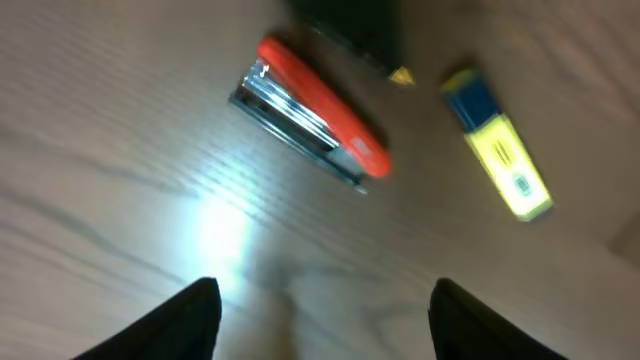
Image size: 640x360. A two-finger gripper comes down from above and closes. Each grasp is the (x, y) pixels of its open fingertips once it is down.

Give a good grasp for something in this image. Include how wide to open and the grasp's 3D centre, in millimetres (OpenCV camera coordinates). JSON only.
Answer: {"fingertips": [[387, 88], [412, 59]], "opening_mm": 22, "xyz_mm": [46, -64, 195]}

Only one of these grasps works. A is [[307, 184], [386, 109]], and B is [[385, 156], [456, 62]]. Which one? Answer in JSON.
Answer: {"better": "A", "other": "finger_hits_object"}

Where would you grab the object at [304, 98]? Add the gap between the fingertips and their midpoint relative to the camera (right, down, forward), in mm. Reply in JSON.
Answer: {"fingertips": [[296, 181], [346, 54]], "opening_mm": 82, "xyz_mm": [-2, -36, 197]}

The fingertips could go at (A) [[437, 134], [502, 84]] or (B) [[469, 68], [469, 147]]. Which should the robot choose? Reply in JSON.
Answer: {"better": "A", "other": "finger_hits_object"}

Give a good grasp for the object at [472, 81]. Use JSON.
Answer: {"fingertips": [[463, 169], [523, 124]]}

